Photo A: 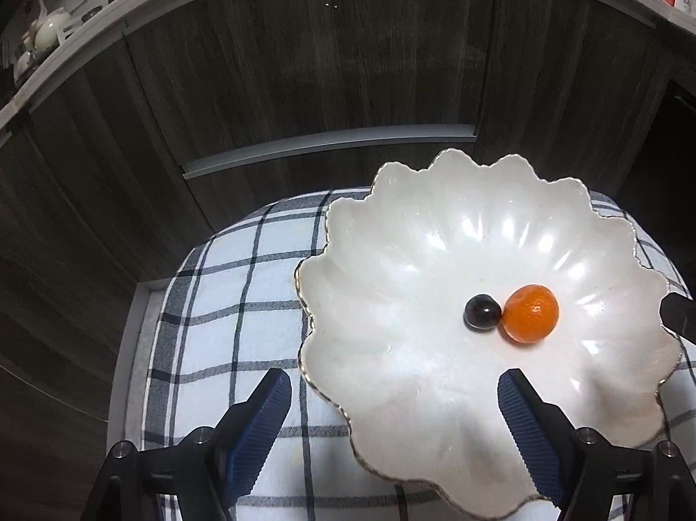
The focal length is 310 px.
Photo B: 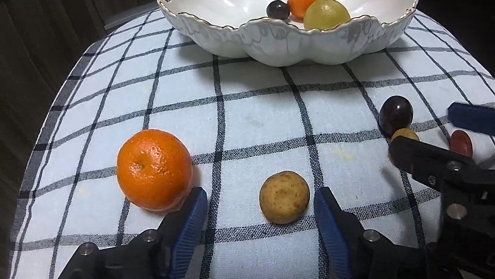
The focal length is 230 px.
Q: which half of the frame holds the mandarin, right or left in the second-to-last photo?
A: right
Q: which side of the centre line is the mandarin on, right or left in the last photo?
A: left
